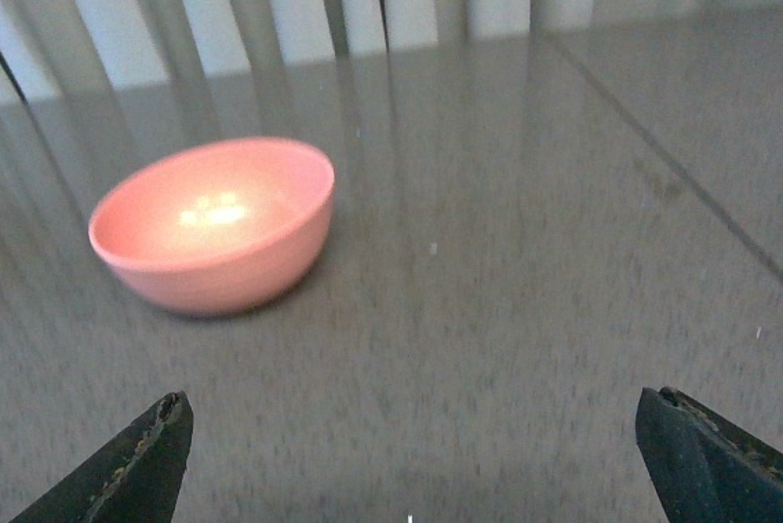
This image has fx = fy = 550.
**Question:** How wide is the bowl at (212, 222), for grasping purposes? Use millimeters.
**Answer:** 117 mm.

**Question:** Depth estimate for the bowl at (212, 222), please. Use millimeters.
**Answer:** 367 mm.

